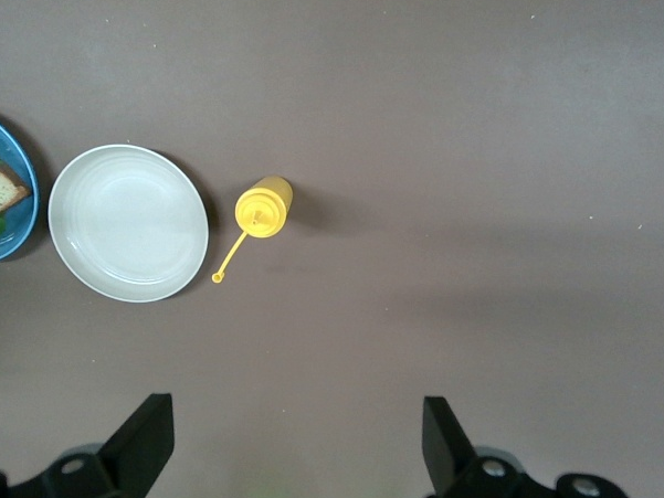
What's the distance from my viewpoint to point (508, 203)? 533mm
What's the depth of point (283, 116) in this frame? 509mm
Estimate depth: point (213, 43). 489mm
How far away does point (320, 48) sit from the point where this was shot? 489mm
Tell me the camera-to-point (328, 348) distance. 588mm
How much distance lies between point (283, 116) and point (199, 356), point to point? 343mm
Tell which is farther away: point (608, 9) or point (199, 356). Point (199, 356)
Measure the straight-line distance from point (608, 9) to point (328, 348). 524mm
